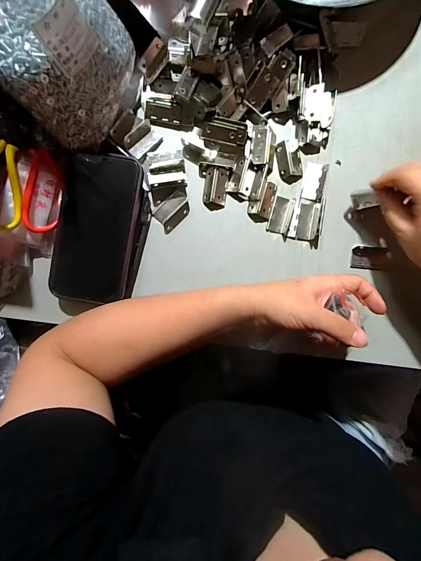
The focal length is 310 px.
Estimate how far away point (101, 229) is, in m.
0.34
